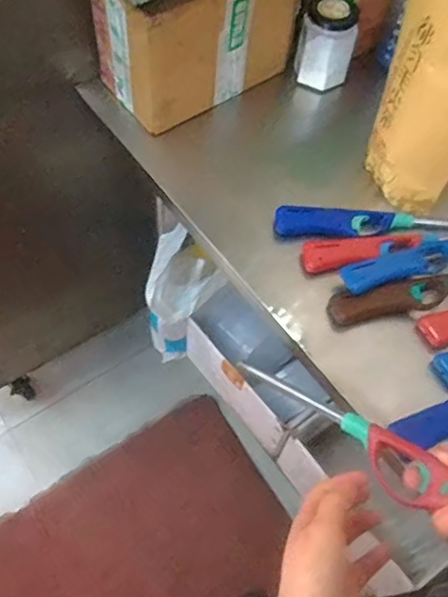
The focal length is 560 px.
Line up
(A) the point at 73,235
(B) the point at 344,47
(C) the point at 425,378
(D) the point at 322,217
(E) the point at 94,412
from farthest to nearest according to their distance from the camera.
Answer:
1. (E) the point at 94,412
2. (A) the point at 73,235
3. (B) the point at 344,47
4. (D) the point at 322,217
5. (C) the point at 425,378

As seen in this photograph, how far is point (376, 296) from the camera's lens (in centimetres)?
59.5

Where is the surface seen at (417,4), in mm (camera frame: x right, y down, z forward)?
(184, -281, 545)

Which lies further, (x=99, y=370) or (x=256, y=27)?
(x=99, y=370)

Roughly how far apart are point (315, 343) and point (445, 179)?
0.223 meters

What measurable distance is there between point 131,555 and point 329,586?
0.924m

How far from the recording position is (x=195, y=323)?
1.068m

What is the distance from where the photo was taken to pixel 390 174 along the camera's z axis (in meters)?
0.653

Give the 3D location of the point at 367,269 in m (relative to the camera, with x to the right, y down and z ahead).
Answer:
(0.151, -0.031, 0.602)

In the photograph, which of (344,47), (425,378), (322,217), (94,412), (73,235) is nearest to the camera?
(425,378)

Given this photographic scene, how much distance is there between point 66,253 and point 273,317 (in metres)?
0.618

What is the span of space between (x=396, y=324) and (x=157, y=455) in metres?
0.775

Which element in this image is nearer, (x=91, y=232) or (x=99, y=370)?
(x=91, y=232)

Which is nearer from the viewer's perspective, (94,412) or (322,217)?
(322,217)

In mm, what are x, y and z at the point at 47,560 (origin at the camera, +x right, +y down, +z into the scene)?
(-355, 527, 1118)

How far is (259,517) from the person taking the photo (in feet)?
4.034

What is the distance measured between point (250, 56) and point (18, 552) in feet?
3.289

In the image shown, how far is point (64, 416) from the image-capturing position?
4.362 ft

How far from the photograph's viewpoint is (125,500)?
1184 millimetres

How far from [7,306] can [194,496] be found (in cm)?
56.5

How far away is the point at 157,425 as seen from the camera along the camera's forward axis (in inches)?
49.26

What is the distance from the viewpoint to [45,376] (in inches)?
51.61

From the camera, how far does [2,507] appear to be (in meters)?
1.217
